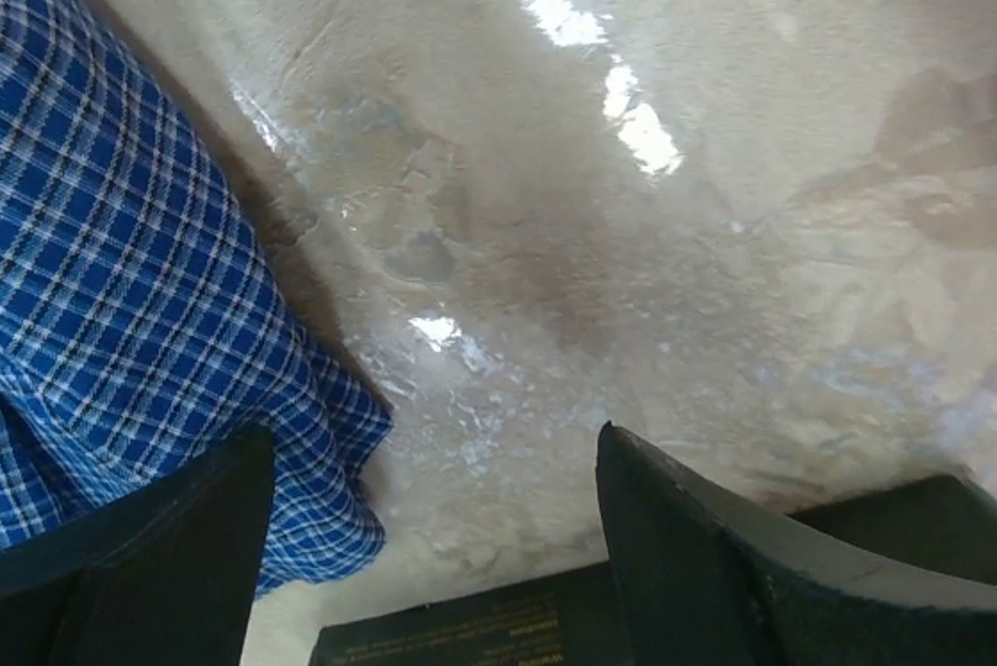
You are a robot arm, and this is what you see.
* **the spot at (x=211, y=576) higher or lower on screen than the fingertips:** lower
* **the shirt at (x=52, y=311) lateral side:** left
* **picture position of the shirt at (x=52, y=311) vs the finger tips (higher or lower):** higher
